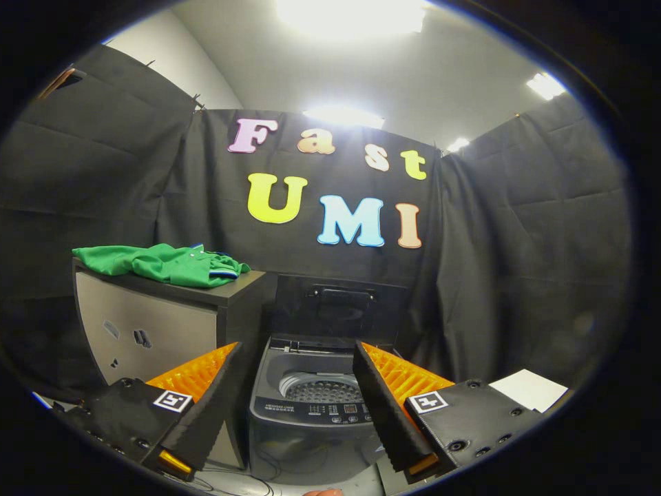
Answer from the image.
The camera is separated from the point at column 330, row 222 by 114 cm.
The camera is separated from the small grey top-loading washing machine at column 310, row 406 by 30 cm.
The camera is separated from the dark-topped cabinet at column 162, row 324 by 28 cm.
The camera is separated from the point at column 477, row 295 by 84 cm.
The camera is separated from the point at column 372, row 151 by 122 cm.
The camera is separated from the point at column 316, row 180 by 114 cm.
